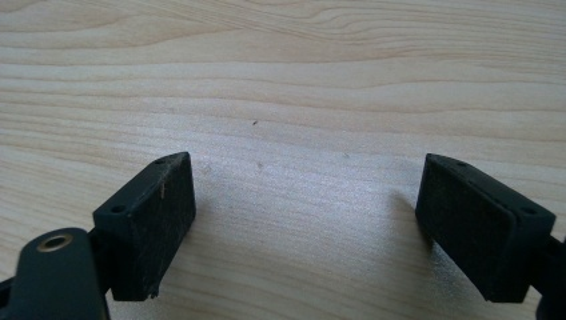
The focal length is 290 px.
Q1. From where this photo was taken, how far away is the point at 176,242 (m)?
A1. 0.075

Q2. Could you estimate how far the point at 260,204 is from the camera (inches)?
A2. 4.1

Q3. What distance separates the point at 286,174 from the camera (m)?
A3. 0.109

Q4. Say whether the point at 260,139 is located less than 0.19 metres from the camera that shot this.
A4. yes

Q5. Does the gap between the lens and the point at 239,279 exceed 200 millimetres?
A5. no

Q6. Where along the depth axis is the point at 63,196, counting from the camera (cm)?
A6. 10.4

